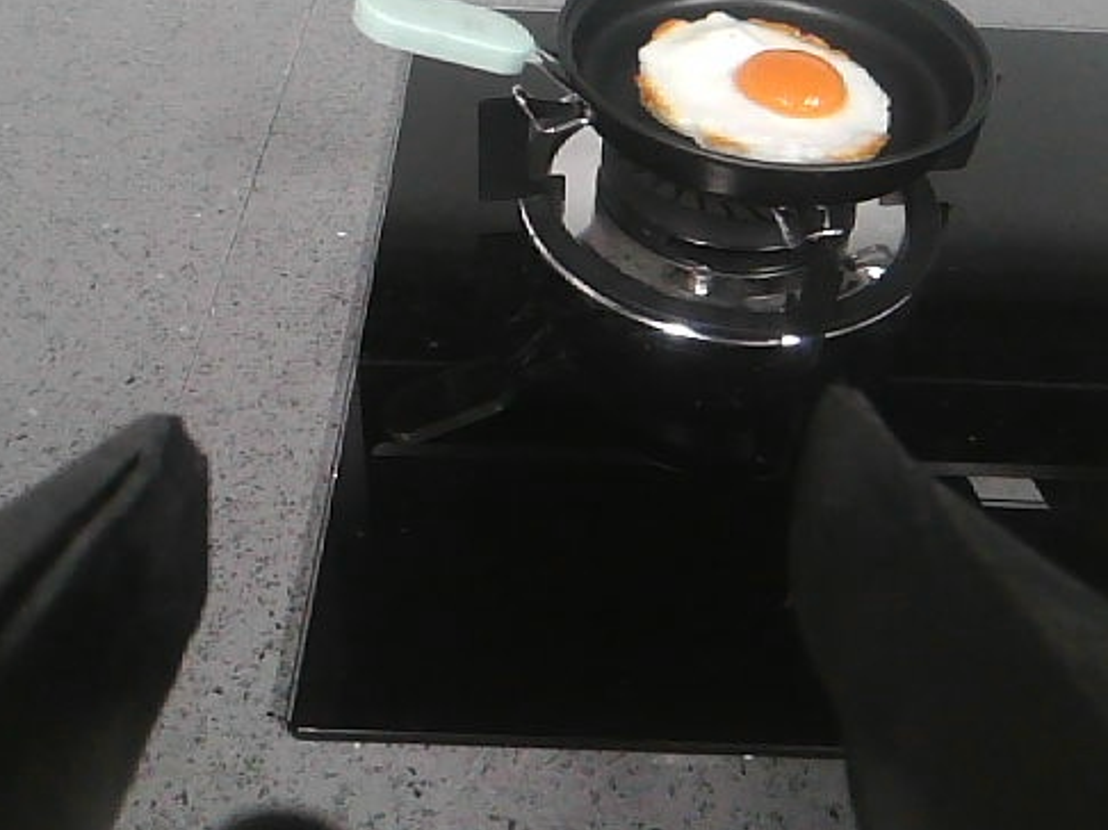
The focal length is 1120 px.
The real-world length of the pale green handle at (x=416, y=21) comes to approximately 66 mm.
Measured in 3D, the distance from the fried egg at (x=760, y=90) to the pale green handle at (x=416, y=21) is 133 mm.
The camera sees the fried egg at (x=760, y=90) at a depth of 421 mm.
